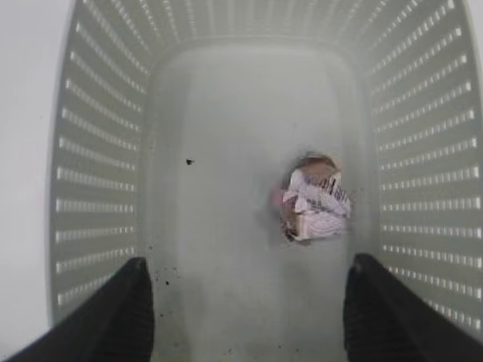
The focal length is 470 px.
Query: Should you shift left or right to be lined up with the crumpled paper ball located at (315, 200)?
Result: right
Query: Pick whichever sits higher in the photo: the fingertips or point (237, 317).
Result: the fingertips
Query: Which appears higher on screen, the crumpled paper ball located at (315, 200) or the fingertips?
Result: the crumpled paper ball located at (315, 200)
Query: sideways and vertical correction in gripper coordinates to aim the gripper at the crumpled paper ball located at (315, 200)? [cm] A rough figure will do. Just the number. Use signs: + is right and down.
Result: 4, 4
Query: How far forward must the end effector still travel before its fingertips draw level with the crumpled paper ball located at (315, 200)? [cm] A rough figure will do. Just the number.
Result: 11
